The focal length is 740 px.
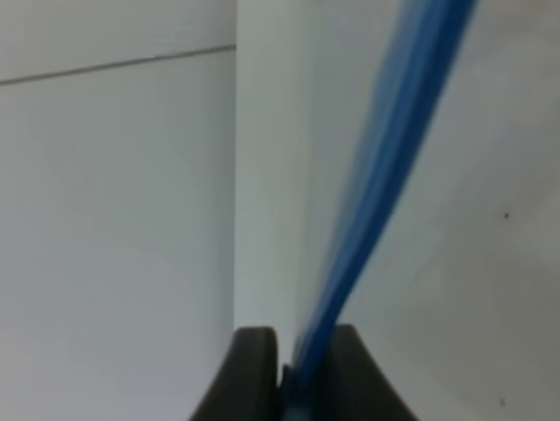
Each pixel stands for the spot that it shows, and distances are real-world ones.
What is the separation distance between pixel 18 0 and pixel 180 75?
0.326 ft

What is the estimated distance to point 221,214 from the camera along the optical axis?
20.09 inches

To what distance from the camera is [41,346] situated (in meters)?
0.515

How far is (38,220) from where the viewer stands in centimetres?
46.9

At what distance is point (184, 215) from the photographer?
49.8cm

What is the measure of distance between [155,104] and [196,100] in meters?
0.026

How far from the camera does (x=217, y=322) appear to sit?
55.5 cm

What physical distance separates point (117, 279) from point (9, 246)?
73 mm

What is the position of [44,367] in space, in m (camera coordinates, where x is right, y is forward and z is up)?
(-0.164, 0.524, -0.109)

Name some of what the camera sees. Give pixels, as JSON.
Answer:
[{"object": "blue zip strip", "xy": [393, 134]}]

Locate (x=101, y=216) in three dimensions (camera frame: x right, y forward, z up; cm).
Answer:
(-11.5, 47.8, -0.4)

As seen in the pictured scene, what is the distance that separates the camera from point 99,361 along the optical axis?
53.4 cm

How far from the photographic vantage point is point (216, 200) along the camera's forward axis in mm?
503

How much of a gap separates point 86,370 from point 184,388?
0.080 meters

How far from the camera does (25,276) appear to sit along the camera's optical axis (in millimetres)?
485
